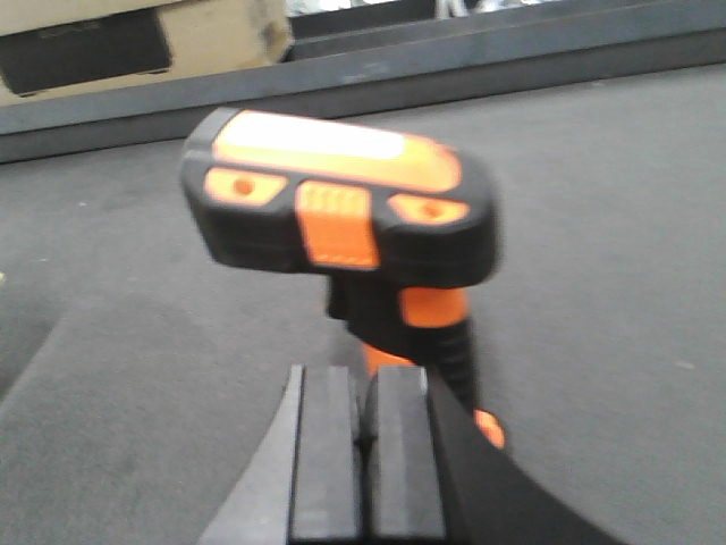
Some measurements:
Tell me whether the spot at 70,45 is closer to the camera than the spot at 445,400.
No
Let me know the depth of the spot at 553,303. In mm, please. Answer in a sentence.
The z-distance from the camera to the spot at 553,303 is 372 millimeters.
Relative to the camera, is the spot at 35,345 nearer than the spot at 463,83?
Yes
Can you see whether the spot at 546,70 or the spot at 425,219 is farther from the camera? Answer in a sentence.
Of the spot at 546,70 and the spot at 425,219, the more distant from the viewpoint is the spot at 546,70.
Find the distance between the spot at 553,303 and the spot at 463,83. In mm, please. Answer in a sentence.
The distance from the spot at 553,303 to the spot at 463,83 is 412 millimeters.
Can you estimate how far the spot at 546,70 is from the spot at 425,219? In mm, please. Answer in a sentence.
The distance separating the spot at 425,219 and the spot at 546,70 is roughly 586 millimeters.
